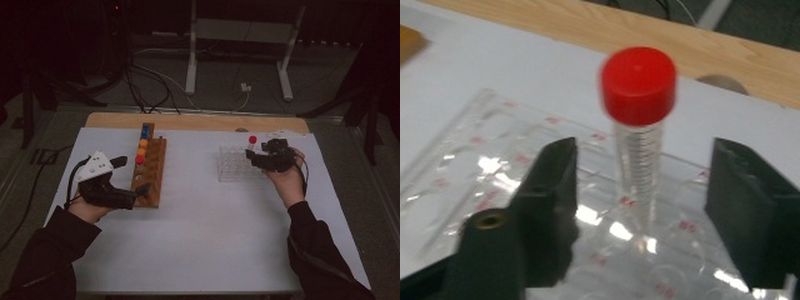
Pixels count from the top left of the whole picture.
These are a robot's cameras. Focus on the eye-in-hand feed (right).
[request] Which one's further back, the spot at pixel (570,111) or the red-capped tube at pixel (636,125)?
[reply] The spot at pixel (570,111)
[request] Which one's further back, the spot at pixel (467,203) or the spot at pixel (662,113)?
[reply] The spot at pixel (467,203)
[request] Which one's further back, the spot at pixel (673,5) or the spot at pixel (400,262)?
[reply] The spot at pixel (673,5)
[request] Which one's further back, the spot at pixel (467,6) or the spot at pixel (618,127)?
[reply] The spot at pixel (467,6)
